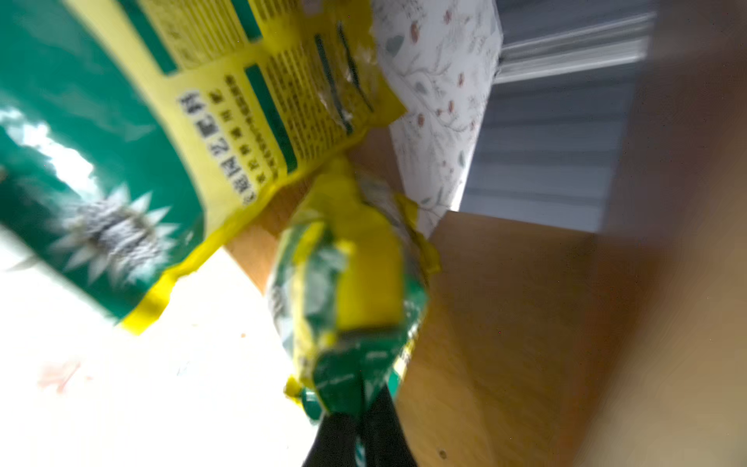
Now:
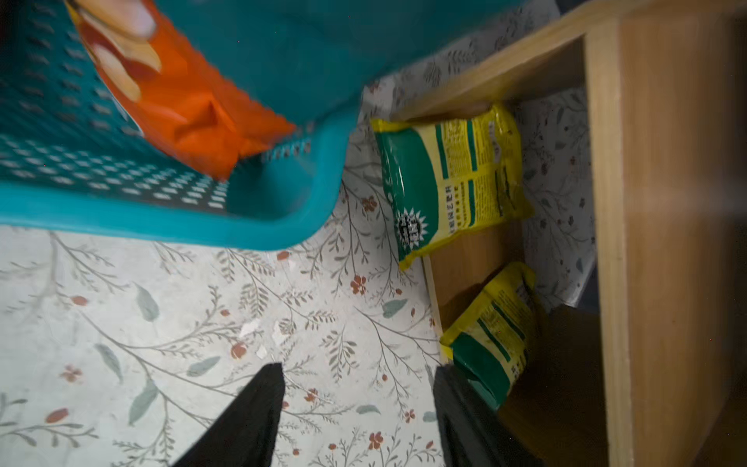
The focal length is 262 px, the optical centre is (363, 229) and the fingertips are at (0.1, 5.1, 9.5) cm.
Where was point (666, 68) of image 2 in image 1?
out of view
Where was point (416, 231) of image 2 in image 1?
[141, 236]
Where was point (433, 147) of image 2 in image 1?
out of view
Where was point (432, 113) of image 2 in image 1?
out of view
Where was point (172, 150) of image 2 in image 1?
out of view
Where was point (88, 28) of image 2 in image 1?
out of view
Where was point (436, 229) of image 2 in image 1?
[203, 210]
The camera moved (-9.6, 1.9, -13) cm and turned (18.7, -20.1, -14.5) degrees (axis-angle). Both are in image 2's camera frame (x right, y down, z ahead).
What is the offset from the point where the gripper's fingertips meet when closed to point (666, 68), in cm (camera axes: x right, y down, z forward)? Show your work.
Match in image 1: out of view, so can't triangulate
Depth by eye ~ 13.8 cm
Right of the camera ~ 16.1 cm
Down from the camera ~ -7.9 cm
From the fingertips = (right, down, depth) - fingertips = (16.1, -7.9, 13.8) - (0.1, 5.1, 9.5) = (16.0, -13.0, 4.3) cm
Between the fingers? no
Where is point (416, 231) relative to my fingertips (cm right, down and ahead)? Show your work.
Match in image 1: (141, 236)
Lens distortion: small
With the camera's turn undone = (141, 236) rotated by (-18.7, 20.1, 14.5) degrees = (257, 277)
Disparity in x = 257 - 416 = -159 px
Pixels from centre = 257 - 363 = -106 px
Depth = (focal length * move right - pixels from centre * move ahead) / disparity = (262 * (-9.6) - (-106) * (-13)) / (-159) = (-2515.2 - 1378) / (-159) = -3893.2 / (-159) = 24.5 cm
Right of the camera = (x - centre x) * depth / focal length = (416 - 363) * 24.5 / 262 = 5.0 cm
Down from the camera = (y - centre y) * depth / focal length = (231 - 229) * 24.5 / 262 = 0.2 cm
From the fingertips = (right, down, depth) - fingertips = (5.0, 0.2, 24.5) - (0.1, 5.1, 9.5) = (4.9, -4.9, 15.0) cm
Between the fingers? no
